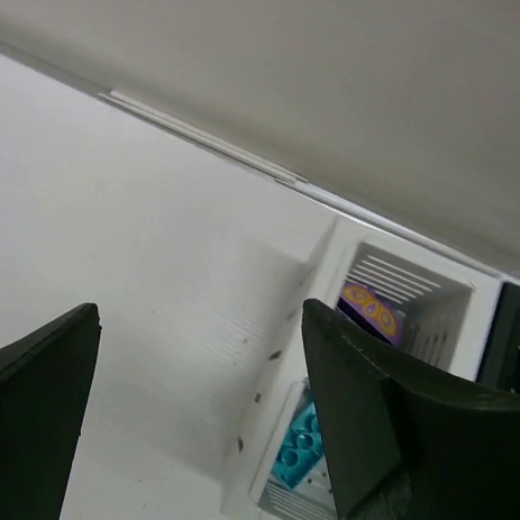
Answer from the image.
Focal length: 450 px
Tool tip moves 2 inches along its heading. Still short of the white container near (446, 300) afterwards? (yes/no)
yes
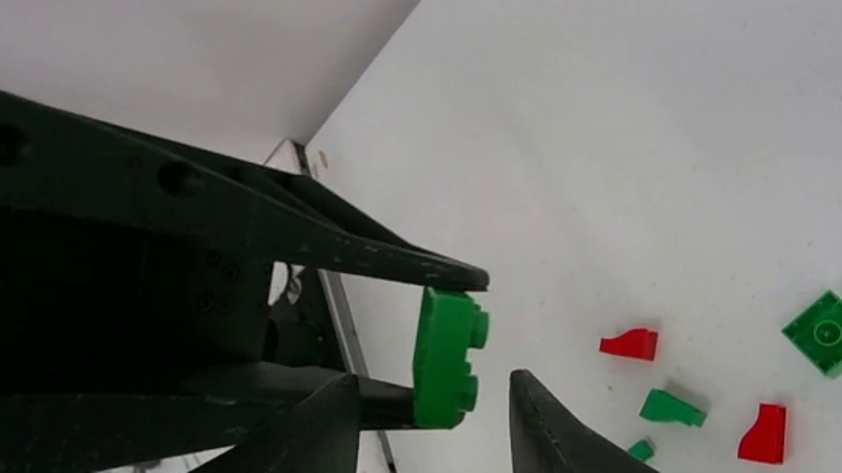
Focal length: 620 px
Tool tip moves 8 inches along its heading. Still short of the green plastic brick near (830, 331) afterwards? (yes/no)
no
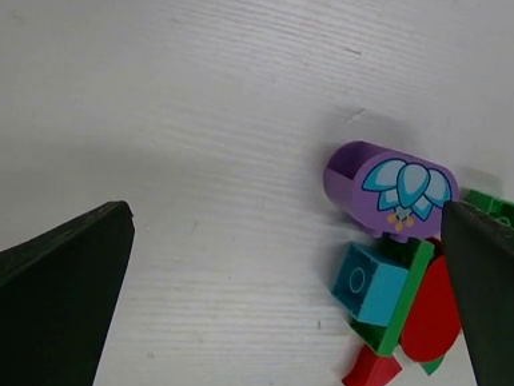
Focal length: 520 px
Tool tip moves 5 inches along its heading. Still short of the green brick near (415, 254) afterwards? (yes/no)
no
